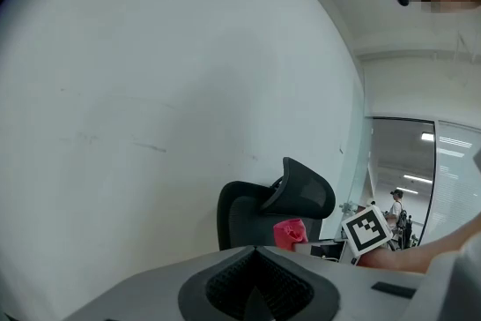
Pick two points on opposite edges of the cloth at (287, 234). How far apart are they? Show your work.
True size ≈ 7.2 cm
Endpoints: (274, 238), (305, 231)
Apparent size = sqrt((305 - 274)^2 + (238 - 231)^2) = 32 px
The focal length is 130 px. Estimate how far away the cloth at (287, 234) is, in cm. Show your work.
Distance = focal length * true size / apparent size = 130 * 7.2 / 32 = 29.2 cm
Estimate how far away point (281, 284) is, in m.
0.072
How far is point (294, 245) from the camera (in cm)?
27.1
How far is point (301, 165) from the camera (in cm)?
41.9
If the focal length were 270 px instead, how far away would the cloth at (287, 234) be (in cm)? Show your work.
Distance = focal length * true size / apparent size = 270 * 7.2 / 32 = 60.8 cm
